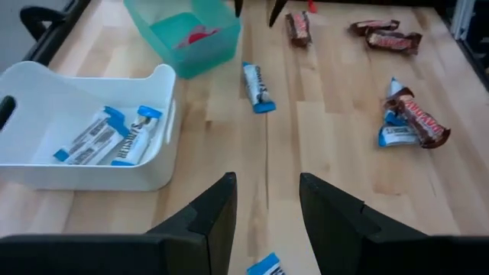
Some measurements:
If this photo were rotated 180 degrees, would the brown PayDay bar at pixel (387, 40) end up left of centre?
Yes.
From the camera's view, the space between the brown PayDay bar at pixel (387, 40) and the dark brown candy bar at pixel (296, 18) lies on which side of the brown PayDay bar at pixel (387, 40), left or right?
Left.
